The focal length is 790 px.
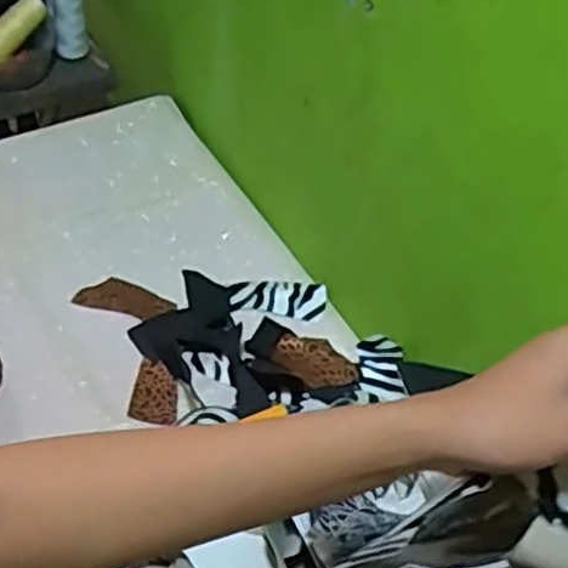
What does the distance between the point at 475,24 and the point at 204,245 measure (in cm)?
39.6

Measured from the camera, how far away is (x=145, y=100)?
1.04 m

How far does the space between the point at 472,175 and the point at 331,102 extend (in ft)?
0.59

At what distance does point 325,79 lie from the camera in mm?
757

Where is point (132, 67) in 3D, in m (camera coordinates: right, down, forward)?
(-0.209, -0.292, 1.115)

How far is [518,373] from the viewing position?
1.279 ft

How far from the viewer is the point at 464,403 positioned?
381 millimetres

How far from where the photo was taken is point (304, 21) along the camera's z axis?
2.662ft

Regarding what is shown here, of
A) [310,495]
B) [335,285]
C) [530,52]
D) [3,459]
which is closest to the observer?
[3,459]

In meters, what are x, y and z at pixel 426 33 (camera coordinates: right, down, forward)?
(0.102, -0.181, 0.634)

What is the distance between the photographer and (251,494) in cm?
35.5

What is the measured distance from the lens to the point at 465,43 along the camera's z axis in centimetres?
60.4

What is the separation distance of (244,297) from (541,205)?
347 millimetres

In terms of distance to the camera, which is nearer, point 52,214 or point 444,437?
point 444,437

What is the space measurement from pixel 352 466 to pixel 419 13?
0.39m

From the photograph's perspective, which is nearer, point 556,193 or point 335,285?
point 556,193

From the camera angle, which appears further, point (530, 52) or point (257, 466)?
point (530, 52)

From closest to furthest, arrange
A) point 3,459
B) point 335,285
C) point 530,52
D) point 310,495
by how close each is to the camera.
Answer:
point 3,459 < point 310,495 < point 530,52 < point 335,285

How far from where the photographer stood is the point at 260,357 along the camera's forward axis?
79.3cm

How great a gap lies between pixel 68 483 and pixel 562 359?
0.779ft

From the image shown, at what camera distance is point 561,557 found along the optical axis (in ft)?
1.34

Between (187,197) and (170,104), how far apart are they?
0.508ft

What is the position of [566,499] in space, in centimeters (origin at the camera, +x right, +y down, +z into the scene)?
(13.9, 10.7, 39.9)
